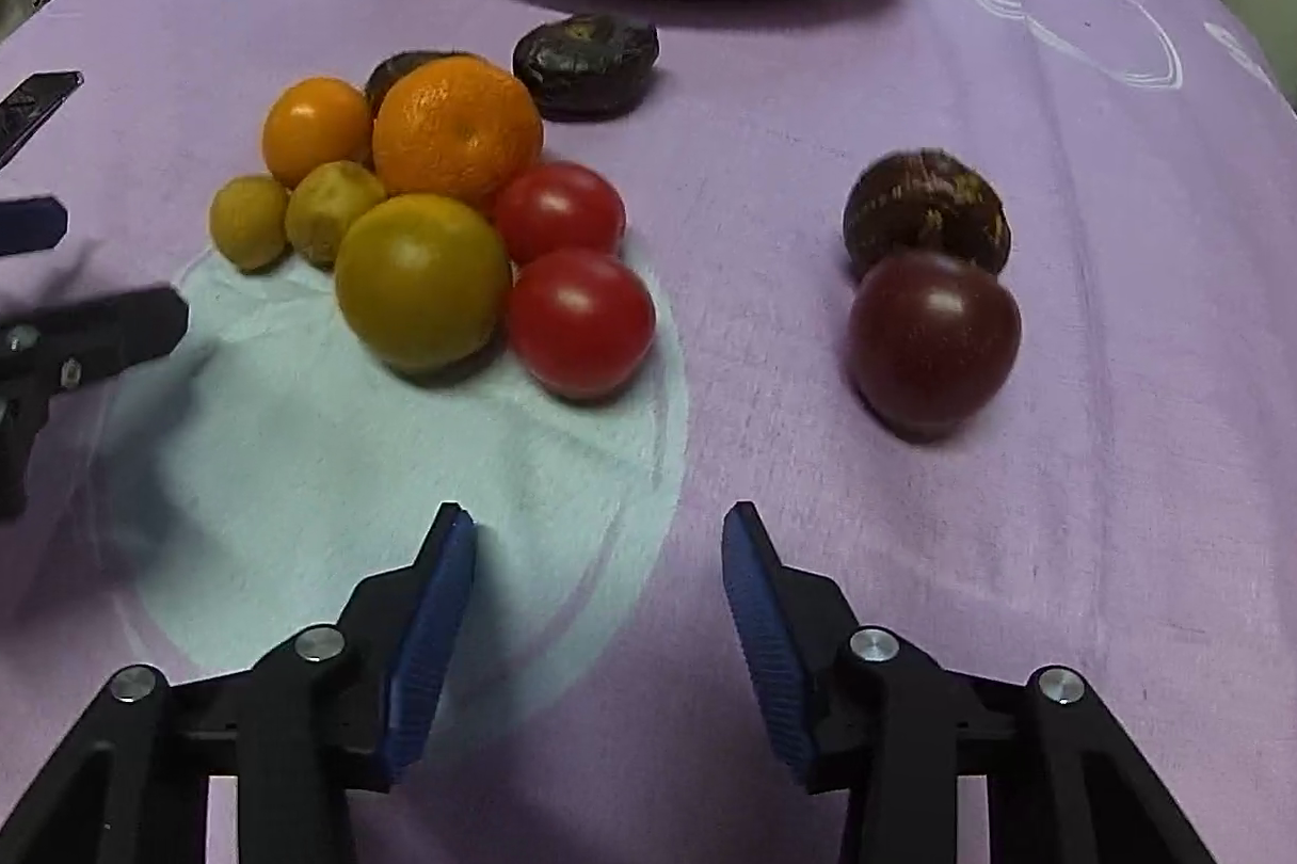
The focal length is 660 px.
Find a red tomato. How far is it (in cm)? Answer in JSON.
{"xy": [581, 317], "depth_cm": 12.6}
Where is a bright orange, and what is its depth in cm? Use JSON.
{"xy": [457, 129], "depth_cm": 15.1}
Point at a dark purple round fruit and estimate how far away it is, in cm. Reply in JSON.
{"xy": [937, 332], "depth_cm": 11.6}
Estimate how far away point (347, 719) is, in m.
0.064
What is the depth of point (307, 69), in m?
0.226
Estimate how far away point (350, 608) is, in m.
0.084
